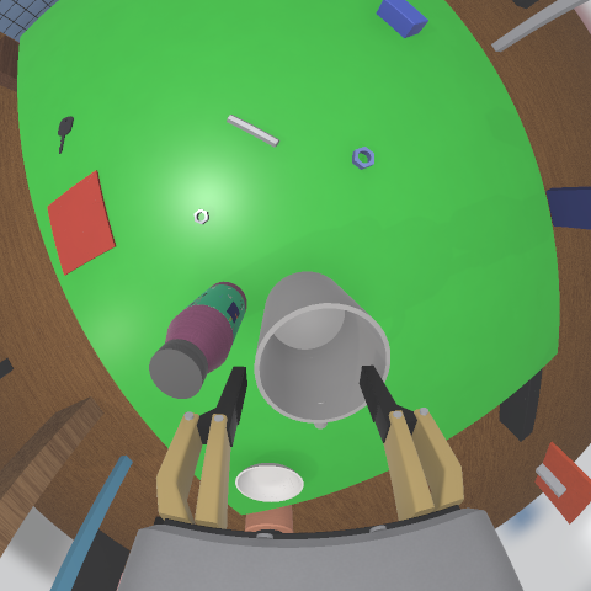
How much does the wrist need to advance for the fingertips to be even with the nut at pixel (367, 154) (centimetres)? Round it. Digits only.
11

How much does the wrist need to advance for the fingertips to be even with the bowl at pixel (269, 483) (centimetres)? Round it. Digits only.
8

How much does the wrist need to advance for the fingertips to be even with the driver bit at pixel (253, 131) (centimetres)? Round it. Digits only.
11

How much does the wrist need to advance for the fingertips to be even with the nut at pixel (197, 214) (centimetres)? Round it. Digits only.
11

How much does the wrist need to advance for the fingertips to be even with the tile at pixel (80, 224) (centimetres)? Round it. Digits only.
10

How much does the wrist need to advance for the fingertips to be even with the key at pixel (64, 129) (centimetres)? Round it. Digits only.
11

